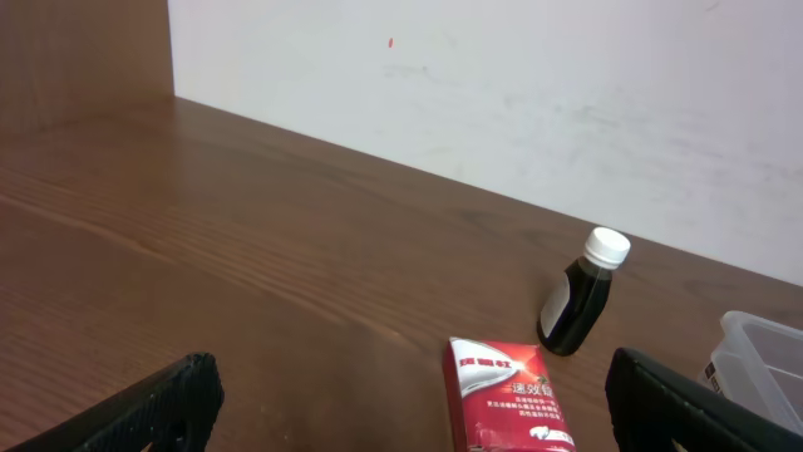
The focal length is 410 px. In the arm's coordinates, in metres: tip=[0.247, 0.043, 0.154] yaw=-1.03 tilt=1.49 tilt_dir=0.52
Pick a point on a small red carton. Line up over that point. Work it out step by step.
Small red carton: at (510, 396)
Spot straight below the gripper: below the image
Offset right in the image ~ 0.100 m
Offset up in the image ~ 0.102 m
Image right, in the arm's axes = (cos(yaw), sin(yaw)) = (cos(-1.03), sin(-1.03)) = (0.515, -0.857)
Image up, in the arm's axes = (-sin(yaw), cos(yaw)) = (0.857, 0.515)
Move = offset right * image right + offset up * image up = 0.100 * (0.515, -0.857) + 0.102 * (0.857, 0.515) = (0.139, -0.033) m
New position = tip + move = (0.247, 0.043) + (0.139, -0.033) = (0.386, 0.010) m
Length of the move = sqrt(0.139**2 + (-0.033)**2) = 0.143 m
Lined up already (within 0.02 m)? 0.143 >= 0.02, so no
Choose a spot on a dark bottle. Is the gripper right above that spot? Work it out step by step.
Dark bottle: at (580, 299)
Spot straight below the gripper: below the image
Offset right in the image ~ 0.171 m
Offset up in the image ~ 0.187 m
Image right, in the arm's axes = (cos(yaw), sin(yaw)) = (cos(-1.03), sin(-1.03)) = (0.515, -0.857)
Image up, in the arm's axes = (-sin(yaw), cos(yaw)) = (0.857, 0.515)
Move = offset right * image right + offset up * image up = 0.171 * (0.515, -0.857) + 0.187 * (0.857, 0.515) = (0.248, -0.050) m
New position = tip + move = (0.247, 0.043) + (0.248, -0.050) = (0.495, -0.007) m
Length of the move = sqrt(0.248**2 + (-0.050)**2) = 0.253 m
Lined up (within 0.02 m)? 0.253 >= 0.02, so no
